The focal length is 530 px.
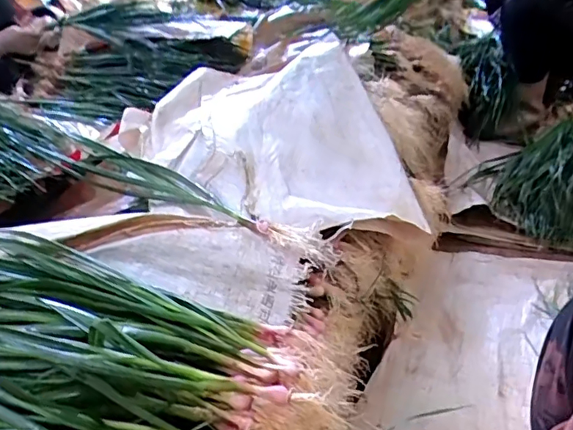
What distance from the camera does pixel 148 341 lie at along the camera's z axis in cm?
50.4

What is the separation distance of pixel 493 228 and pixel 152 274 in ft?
2.489

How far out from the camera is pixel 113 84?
135.3 cm

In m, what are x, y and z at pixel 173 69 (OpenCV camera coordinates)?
(-0.303, -0.390, 1.413)

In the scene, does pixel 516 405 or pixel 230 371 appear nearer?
pixel 230 371

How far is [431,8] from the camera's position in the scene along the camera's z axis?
151.2cm

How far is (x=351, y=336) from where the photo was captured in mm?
685

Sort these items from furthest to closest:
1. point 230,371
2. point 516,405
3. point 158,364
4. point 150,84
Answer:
point 150,84 → point 516,405 → point 230,371 → point 158,364

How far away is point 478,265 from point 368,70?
1.495ft

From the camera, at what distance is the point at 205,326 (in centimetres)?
52.5

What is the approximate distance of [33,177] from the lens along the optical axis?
83.3 centimetres

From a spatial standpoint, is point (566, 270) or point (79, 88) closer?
point (566, 270)

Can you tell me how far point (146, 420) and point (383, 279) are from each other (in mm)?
447

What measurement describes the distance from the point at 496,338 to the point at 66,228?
2.317ft

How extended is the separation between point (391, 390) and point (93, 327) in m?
0.534

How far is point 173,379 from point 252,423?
0.258 ft

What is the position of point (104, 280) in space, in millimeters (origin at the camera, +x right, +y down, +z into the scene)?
(-193, 69, 558)

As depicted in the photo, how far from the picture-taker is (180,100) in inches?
38.43

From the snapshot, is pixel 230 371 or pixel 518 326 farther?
pixel 518 326

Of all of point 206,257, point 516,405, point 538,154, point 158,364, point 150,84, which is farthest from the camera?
point 150,84

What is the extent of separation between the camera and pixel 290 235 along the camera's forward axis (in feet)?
2.056

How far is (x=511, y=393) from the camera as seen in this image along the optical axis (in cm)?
81.4

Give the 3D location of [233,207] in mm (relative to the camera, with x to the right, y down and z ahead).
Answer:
(-74, -11, 739)
